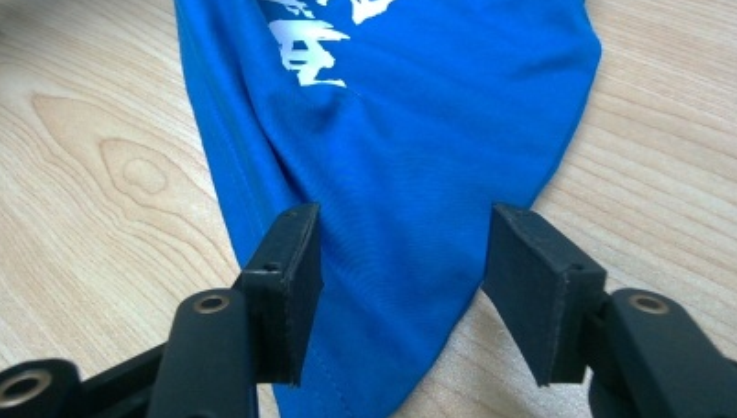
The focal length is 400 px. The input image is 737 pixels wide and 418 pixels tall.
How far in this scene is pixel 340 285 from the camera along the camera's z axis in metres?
0.128

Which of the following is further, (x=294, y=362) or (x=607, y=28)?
(x=607, y=28)

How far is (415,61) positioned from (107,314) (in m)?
0.151

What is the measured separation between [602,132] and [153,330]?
0.173 meters

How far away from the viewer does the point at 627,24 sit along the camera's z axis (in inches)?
6.36

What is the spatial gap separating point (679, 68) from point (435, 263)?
121 millimetres

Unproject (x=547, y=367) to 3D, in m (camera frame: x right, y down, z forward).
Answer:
(0.034, 0.030, 0.074)

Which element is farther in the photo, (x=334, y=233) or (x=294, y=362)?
(x=334, y=233)

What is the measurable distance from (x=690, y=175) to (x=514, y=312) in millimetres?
95

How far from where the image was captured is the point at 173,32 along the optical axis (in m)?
0.197

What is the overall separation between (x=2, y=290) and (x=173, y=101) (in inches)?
3.88

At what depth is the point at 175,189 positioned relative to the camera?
0.158 meters

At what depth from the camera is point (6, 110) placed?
0.632 feet

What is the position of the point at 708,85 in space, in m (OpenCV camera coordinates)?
(0.125, -0.046, 0.145)

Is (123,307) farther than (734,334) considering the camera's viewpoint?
Yes

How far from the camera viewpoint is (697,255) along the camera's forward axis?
0.121m

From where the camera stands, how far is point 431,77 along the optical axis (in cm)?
16.0

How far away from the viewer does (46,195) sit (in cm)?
16.7

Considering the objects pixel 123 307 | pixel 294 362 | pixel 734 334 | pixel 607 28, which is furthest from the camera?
pixel 607 28

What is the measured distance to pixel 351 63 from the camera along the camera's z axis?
169 mm

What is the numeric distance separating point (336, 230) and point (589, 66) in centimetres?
11.5

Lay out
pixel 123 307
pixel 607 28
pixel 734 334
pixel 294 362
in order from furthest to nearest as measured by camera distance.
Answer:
pixel 607 28
pixel 123 307
pixel 734 334
pixel 294 362

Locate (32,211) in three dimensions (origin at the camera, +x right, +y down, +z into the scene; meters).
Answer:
(-0.140, 0.001, 0.165)
